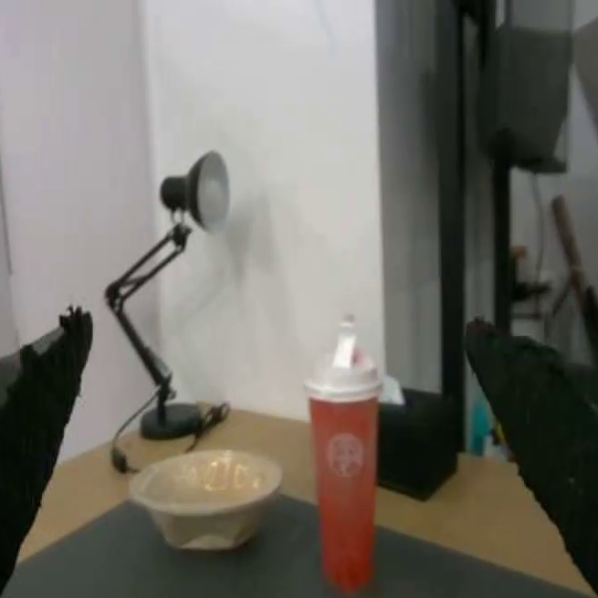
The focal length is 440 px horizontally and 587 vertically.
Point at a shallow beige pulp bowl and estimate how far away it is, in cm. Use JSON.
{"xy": [213, 485], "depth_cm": 65.3}
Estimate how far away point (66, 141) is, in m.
1.214
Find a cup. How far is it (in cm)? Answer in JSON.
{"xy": [344, 389], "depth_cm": 46.4}
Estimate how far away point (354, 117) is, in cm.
87.1
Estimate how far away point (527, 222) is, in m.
2.519
